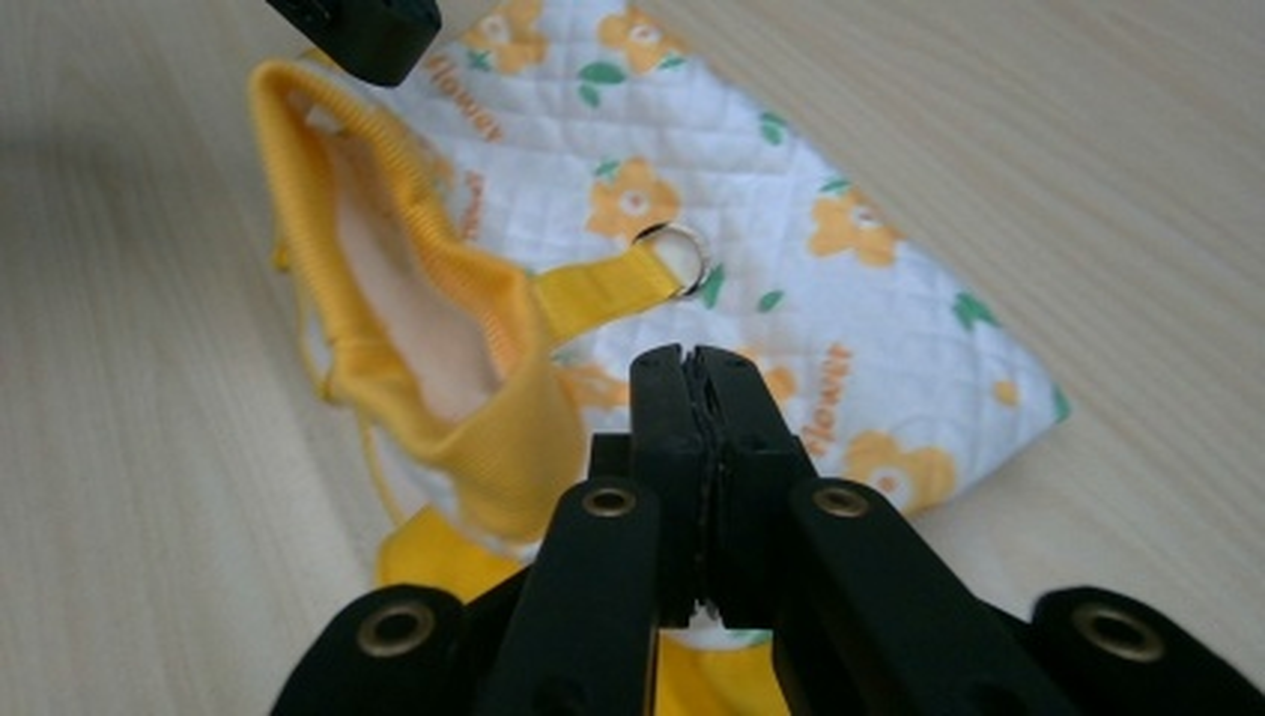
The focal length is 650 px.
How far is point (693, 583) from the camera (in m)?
0.079
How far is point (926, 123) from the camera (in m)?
0.234
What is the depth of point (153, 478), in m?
0.191
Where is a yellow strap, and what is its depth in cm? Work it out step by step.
Location: (592, 293)
Edges: (598, 264), (619, 317)
Size in the image = sqrt((619 - 598)^2 + (317 - 264)^2) = 57 px
Actual size ≈ 1.7 cm
Distance = focal length * actual size / size in the image = 650 * 1.7 / 57 = 19.4 cm
